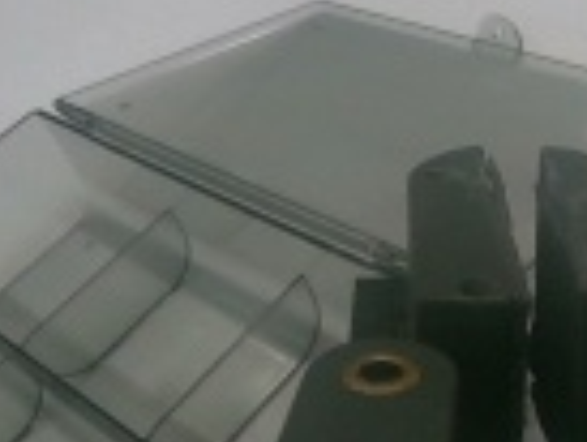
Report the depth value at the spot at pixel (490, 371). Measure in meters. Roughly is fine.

0.08m

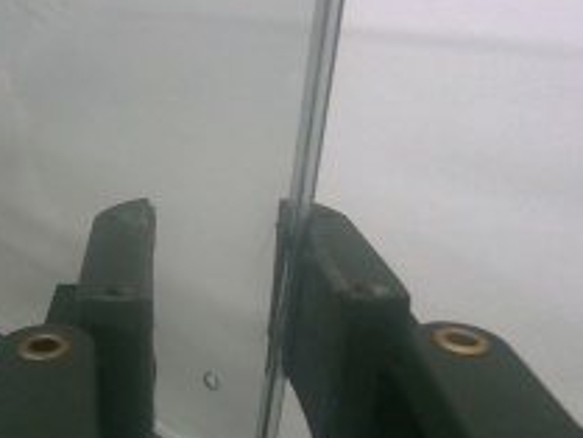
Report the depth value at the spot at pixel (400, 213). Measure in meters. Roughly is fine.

0.19m

